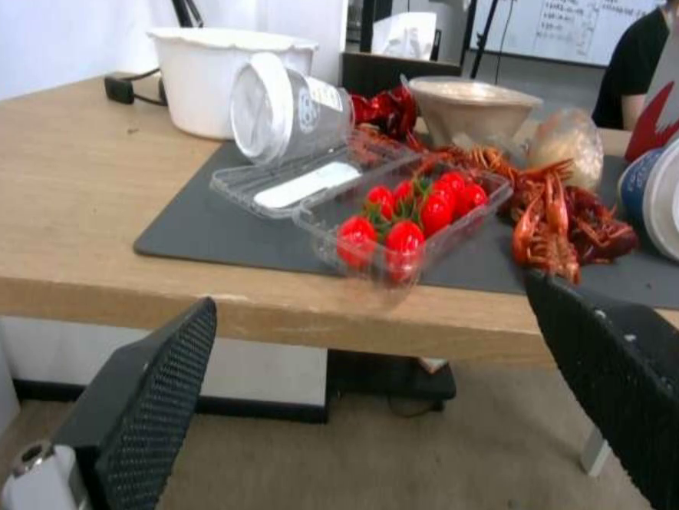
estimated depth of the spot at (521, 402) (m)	1.263
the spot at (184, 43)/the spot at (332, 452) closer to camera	spot at (184, 43)
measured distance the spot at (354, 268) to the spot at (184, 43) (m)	0.315
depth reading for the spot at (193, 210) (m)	0.302
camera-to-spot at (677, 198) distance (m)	0.296
